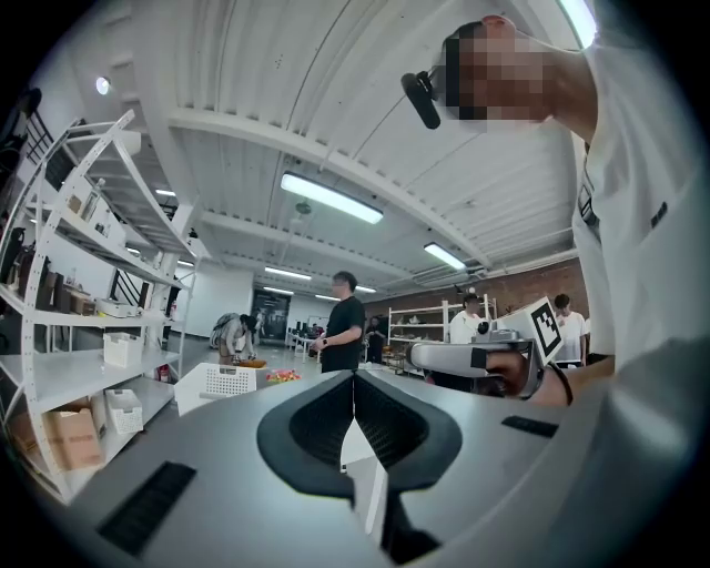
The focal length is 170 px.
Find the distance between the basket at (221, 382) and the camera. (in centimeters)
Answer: Maybe 62.0 cm.
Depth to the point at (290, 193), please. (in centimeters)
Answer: About 217.4 cm.
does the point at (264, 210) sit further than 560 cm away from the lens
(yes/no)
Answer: No.
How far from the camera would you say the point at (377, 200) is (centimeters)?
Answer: Looks like 222.0 cm.
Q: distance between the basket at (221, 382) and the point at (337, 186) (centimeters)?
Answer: That's roughly 232.9 cm.
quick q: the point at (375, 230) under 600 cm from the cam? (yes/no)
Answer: Yes.
